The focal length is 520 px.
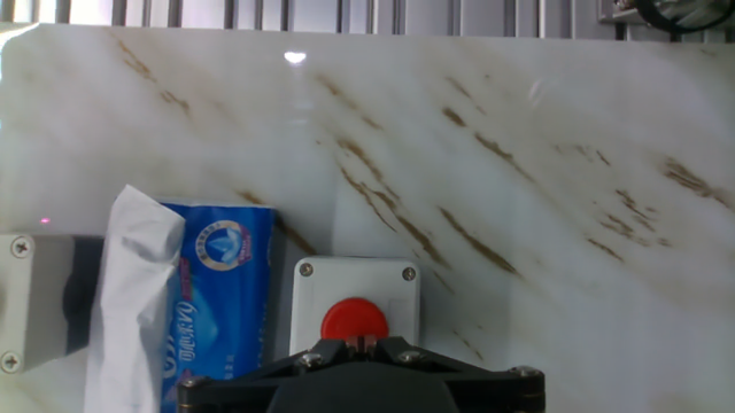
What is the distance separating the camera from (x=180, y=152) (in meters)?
0.363

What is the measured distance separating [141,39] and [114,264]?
167mm

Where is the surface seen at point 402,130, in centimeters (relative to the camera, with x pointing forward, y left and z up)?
(36.7, -2.2, 5.1)

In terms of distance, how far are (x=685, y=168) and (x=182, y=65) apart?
363 millimetres

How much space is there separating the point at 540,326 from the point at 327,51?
0.799ft

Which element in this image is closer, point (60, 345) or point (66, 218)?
point (60, 345)

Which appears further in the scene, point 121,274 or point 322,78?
point 322,78

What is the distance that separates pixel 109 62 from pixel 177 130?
6.8 centimetres

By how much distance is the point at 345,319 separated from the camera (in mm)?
264

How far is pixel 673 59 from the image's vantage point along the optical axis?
0.374 m

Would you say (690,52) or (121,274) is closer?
(121,274)

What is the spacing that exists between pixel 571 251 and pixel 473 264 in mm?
69

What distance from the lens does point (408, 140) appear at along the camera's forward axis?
366 millimetres

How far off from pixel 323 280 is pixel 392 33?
0.624 feet

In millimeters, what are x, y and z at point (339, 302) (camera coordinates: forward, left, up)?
(269, 16, -52)

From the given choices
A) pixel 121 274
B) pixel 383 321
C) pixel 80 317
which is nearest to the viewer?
pixel 383 321

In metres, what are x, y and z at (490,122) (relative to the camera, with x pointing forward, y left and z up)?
(0.368, -0.085, 0.057)

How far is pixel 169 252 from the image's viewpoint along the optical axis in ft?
0.975

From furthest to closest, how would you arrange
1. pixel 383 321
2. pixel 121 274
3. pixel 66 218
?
pixel 66 218 → pixel 121 274 → pixel 383 321

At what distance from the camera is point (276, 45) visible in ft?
1.212

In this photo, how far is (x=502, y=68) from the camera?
0.371m

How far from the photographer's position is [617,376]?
357mm

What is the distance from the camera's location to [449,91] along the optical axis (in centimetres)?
36.9
